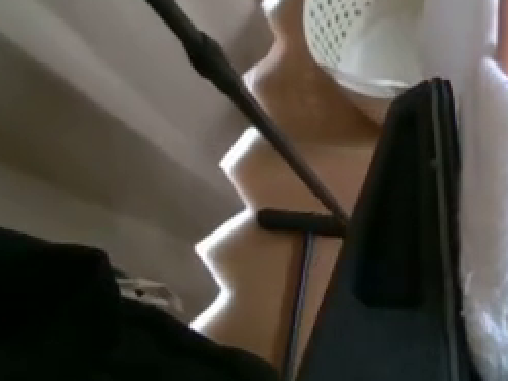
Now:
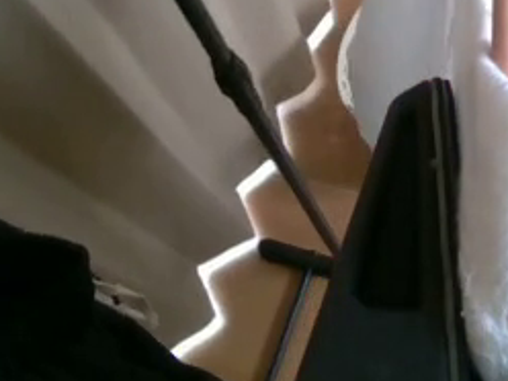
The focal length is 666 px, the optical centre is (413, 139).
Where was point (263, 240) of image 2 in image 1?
[259, 211]
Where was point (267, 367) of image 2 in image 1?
[285, 332]
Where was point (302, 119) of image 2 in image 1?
[271, 84]
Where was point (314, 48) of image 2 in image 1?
[270, 11]
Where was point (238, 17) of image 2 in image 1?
out of view
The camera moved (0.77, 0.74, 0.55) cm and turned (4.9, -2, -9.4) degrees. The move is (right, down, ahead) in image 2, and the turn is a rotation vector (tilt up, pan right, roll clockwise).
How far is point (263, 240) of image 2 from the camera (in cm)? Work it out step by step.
Same point in image 1: (259, 211)
Lens distortion: small
Corrected for the turn = (259, 211) rotated by (-4.9, 2, 9.4) degrees = (267, 244)
Shift in x = 267 - 263 = 4 px, too small to triangulate
Depth by eye ≈ 141.9 cm
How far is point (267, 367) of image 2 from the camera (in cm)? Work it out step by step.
Same point in image 1: (285, 332)
Lens distortion: small
Corrected for the turn = (285, 332) rotated by (-4.9, 2, 9.4) degrees = (271, 371)
Shift in x = 271 - 267 = 4 px, too small to triangulate
Depth by eye ≈ 131.5 cm
